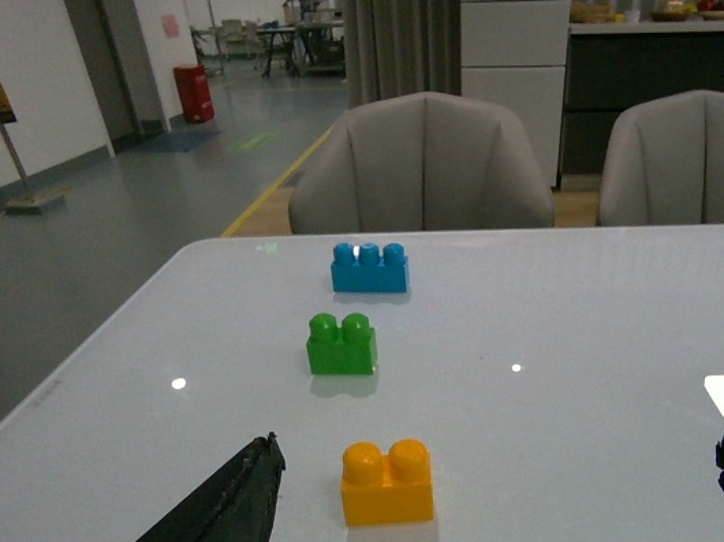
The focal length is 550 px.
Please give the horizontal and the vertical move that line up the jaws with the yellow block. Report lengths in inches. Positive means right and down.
[-1.6, 8.6]
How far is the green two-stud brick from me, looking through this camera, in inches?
21.0
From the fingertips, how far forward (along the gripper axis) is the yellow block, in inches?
7.4
